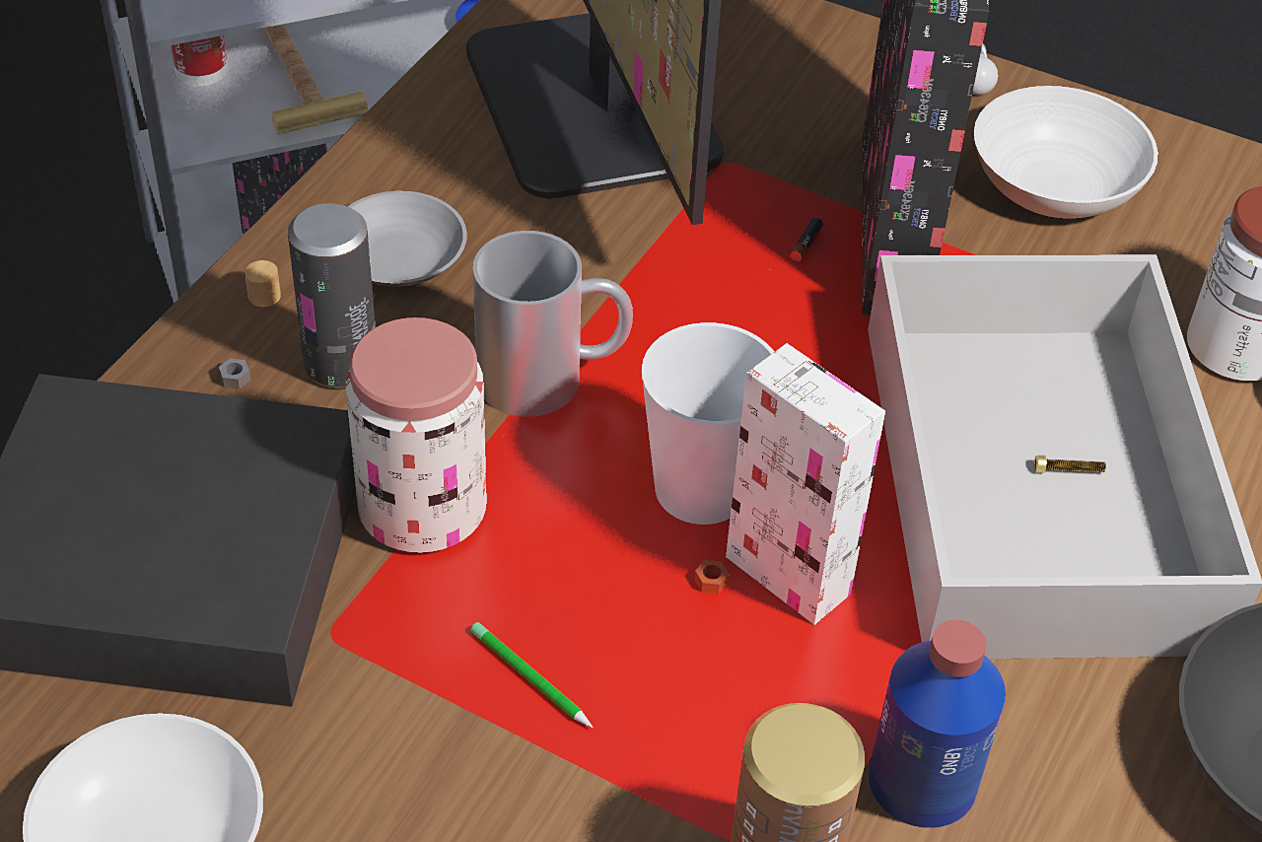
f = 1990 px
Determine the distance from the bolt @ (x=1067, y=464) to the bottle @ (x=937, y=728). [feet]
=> 1.1
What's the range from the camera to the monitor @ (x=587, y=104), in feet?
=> 5.3
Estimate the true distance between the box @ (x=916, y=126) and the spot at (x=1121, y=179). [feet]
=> 1.0
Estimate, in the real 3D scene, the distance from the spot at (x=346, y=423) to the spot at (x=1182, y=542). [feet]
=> 1.9
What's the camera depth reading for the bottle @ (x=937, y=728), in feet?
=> 3.7
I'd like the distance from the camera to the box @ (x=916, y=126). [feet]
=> 4.4
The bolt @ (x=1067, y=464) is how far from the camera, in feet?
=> 4.5
